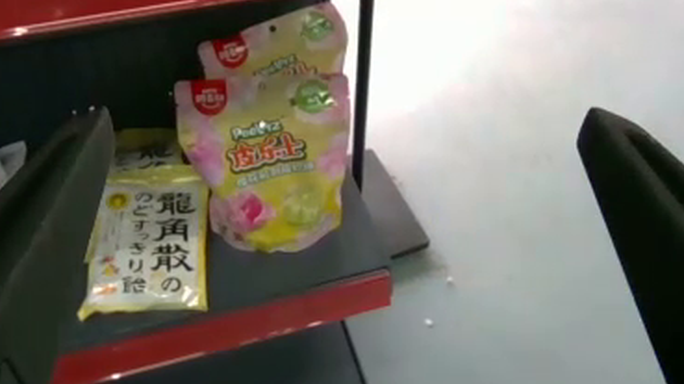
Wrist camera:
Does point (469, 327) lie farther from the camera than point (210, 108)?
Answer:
Yes
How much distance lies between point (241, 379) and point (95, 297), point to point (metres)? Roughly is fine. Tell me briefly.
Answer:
About 0.46 meters apart.
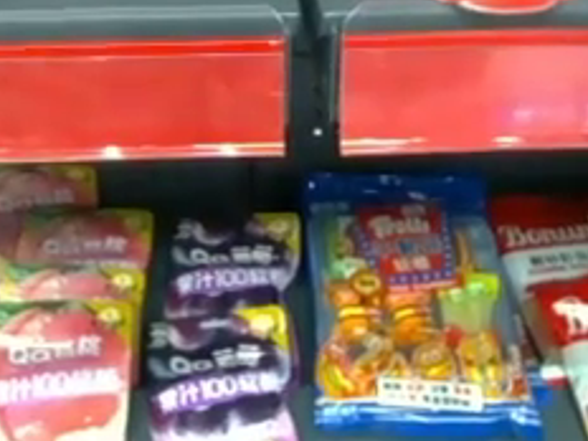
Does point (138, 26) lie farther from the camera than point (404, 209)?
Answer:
No
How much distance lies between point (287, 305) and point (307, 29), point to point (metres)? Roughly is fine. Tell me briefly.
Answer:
About 0.39 meters apart.
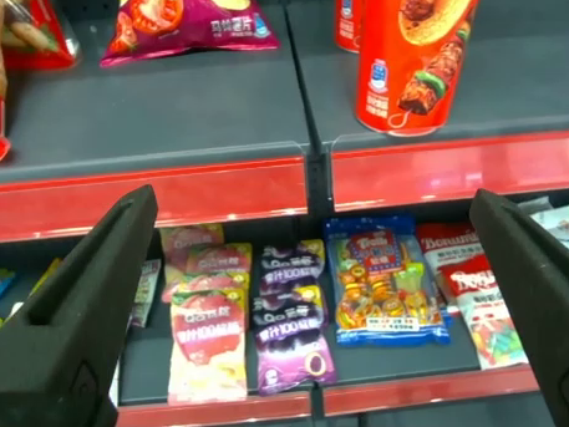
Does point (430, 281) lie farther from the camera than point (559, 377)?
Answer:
Yes
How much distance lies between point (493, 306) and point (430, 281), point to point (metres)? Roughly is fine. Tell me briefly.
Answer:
About 0.09 meters apart.
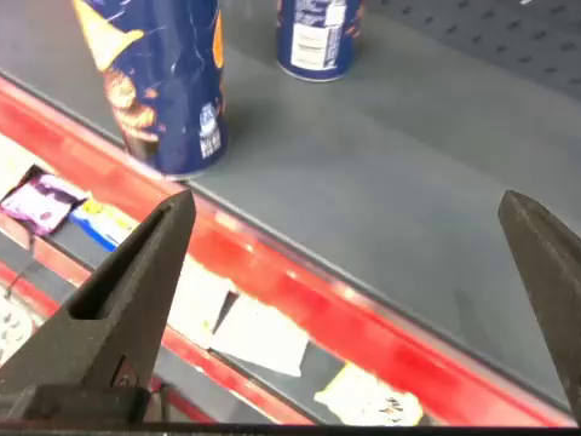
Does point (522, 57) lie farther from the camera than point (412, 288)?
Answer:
Yes
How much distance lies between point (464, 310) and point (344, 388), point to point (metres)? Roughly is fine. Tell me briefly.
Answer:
About 0.40 meters apart.
